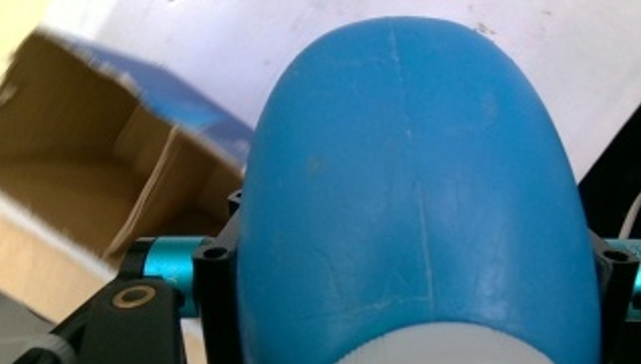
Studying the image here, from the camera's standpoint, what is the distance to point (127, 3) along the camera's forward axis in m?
0.428

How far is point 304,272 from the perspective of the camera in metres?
0.068

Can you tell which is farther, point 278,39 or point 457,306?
point 278,39

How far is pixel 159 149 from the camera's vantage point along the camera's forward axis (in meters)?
0.431

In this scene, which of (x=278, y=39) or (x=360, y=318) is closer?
(x=360, y=318)

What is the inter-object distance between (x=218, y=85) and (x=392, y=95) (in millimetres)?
375

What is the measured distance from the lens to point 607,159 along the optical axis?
1.647ft

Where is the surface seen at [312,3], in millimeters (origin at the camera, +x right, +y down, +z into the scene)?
(-6, -163, 409)

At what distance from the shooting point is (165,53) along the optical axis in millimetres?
429

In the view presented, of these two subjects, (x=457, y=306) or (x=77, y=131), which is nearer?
(x=457, y=306)

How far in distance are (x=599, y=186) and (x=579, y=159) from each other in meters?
0.144

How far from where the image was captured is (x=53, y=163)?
345 mm

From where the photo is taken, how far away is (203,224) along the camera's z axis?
0.409 m

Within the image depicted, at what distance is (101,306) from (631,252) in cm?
9.8

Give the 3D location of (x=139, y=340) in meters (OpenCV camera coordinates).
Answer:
(-0.026, 0.023, 0.063)

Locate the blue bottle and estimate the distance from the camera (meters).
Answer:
[412, 196], 0.068 meters

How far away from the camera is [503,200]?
0.223ft

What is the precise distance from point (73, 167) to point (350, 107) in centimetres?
34.3
